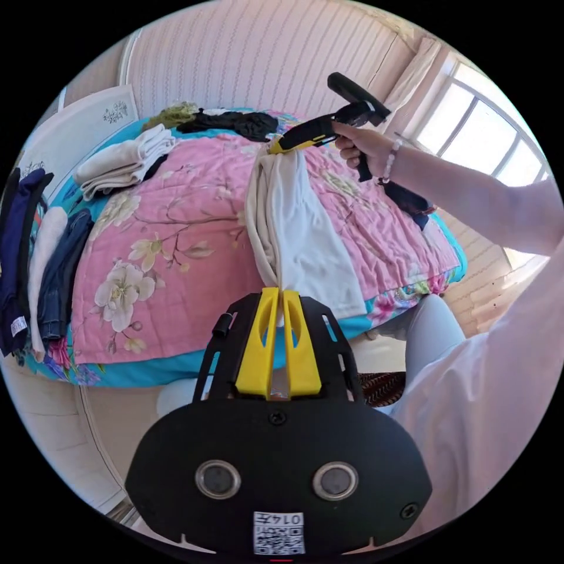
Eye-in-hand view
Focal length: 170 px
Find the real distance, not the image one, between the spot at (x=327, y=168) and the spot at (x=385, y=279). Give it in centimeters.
around 57.0 cm
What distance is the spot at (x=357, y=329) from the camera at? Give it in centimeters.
around 39.6 cm
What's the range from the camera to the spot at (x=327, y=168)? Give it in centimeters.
around 62.3 cm
